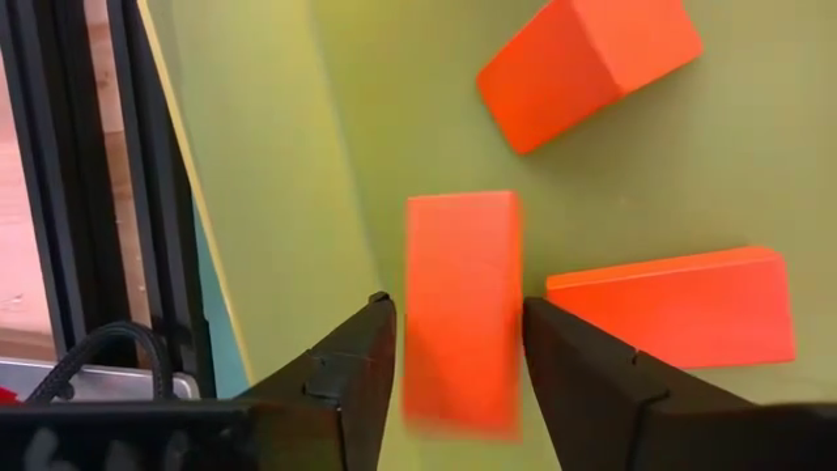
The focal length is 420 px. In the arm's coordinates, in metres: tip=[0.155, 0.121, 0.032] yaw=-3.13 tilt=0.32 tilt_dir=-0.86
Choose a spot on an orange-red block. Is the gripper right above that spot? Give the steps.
Orange-red block: at (597, 46)
Going straight down, the gripper lands at: (461, 313)
Error right in the picture ≈ 0.032 m
Error up in the picture ≈ 0.066 m
Picture right, in the arm's axes = (cos(yaw), sin(yaw)) = (cos(-3.13), sin(-3.13)) = (-1.000, -0.012)
Picture up, in the arm's axes = (-sin(yaw), cos(yaw)) = (0.012, -1.000)
Move = error right × picture right + error up × picture up = 0.032 × (-1.000, -0.012) + 0.066 × (0.012, -1.000) = (-0.031, -0.066) m
New position = tip + move = (0.155, 0.121) + (-0.031, -0.066) = (0.124, 0.055) m
Distance to move = √((-0.031)² + (-0.066)²) = 0.073 m
Lined up (within 0.02 m)? 0.073 ≥ 0.02, so no
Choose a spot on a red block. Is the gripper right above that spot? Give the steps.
Red block: at (463, 230)
Going straight down, the gripper lands at: (461, 313)
Error right in the picture ≈ 0.001 m
Error up in the picture ≈ 0.022 m
Picture right, in the arm's axes = (cos(yaw), sin(yaw)) = (cos(-3.13), sin(-3.13)) = (-1.000, -0.012)
Picture up, in the arm's axes = (-sin(yaw), cos(yaw)) = (0.012, -1.000)
Move = error right × picture right + error up × picture up = 0.001 × (-1.000, -0.012) + 0.022 × (0.012, -1.000) = (-0.001, -0.022) m
New position = tip + move = (0.155, 0.121) + (-0.001, -0.022) = (0.154, 0.099) m
Distance to move = √((-0.001)² + (-0.022)²) = 0.022 m
Lined up (within 0.02 m)? 0.022 ≥ 0.02, so no
